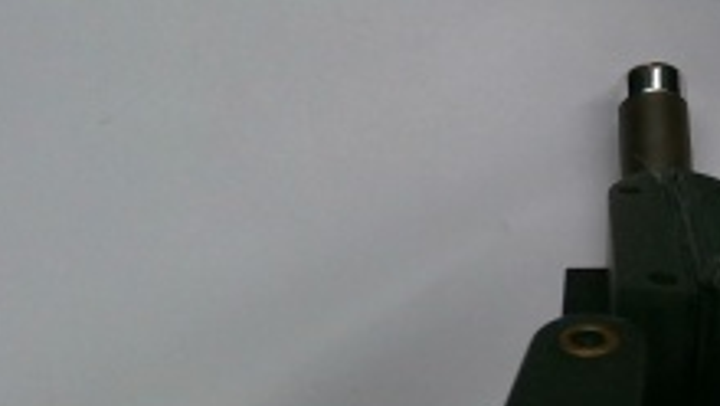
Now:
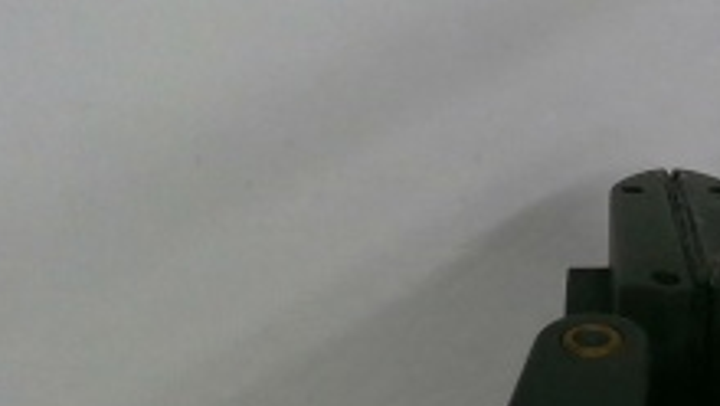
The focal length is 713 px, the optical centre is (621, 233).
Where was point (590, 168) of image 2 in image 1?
out of view
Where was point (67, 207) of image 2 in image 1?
out of view
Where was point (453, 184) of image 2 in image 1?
out of view
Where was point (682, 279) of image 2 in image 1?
on the gripper
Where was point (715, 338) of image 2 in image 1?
on the gripper
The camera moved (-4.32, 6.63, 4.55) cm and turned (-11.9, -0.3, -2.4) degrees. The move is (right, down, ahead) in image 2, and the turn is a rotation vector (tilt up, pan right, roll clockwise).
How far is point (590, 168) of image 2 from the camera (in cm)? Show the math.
In image 1: out of view, so can't triangulate
Estimated depth ≈ 12.0 cm
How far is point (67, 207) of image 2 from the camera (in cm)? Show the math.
In image 1: out of view, so can't triangulate
Estimated depth ≈ 11.2 cm
